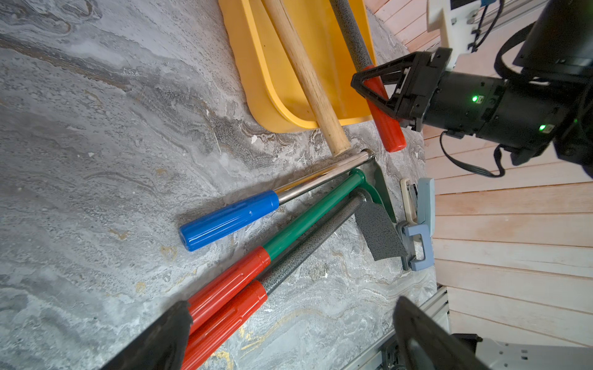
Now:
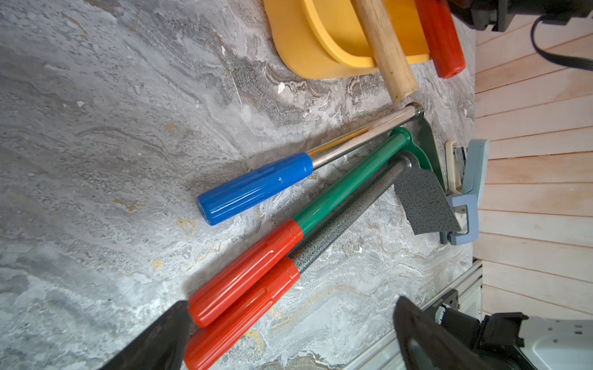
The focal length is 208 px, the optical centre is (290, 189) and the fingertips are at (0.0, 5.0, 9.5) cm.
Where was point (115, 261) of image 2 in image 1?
[104, 283]
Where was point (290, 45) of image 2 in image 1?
[259, 109]
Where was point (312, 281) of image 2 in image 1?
[281, 304]
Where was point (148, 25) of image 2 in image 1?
[149, 96]
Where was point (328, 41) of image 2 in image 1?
[283, 109]
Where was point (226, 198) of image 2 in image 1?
[203, 228]
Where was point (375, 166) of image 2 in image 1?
[334, 201]
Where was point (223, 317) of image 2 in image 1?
[196, 334]
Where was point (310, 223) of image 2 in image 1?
[277, 250]
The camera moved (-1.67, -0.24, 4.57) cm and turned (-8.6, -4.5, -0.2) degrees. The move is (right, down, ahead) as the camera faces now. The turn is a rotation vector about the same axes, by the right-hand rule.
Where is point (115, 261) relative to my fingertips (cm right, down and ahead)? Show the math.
Match in image 1: (104, 283)
Lens distortion: small
With the camera's turn undone = (104, 283) rotated by (8.6, 4.5, 0.2) degrees = (140, 243)
Shift in x = 140 − 115 = 25 px
Pixels from centre = 140 − 290 = -150 px
Depth = (focal length × move right − pixels from centre × move ahead) ÷ shift = (208 × (-1.67) − (-150) × 4.57) ÷ 25 = (-347.36 − (-685.5)) ÷ 25 = 338.14 ÷ 25 = 13.5 cm
Right of the camera ≈ -11.4 cm
Down from the camera ≈ 4.5 cm
From the fingertips = (right, down, depth) − fingertips = (-11.4, 4.5, 13.5) − (0.0, 5.0, 9.5) = (-11.4, -0.5, 4.0) cm
Between the fingers? no
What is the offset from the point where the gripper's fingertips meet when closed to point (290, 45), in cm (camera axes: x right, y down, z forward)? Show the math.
Match in image 1: (259, 109)
Lens distortion: small
With the camera's turn undone = (259, 109) rotated by (8.6, 4.5, 0.2) degrees = (274, 71)
Shift in y = 71 − 45 = 26 px
Pixels from centre = 71 − 189 = -118 px
Depth = (focal length × move down − pixels from centre × move ahead) ÷ shift = (208 × (-0.24) − (-118) × 4.57) ÷ 26 = (-49.92 − (-539.26)) ÷ 26 = 489.34 ÷ 26 = 18.8 cm
Right of the camera ≈ 0.0 cm
Down from the camera ≈ -12.2 cm
From the fingertips = (right, down, depth) − fingertips = (0.0, -12.2, 18.8) − (0.0, 5.0, 9.5) = (0.0, -17.2, 9.3) cm
Between the fingers? no
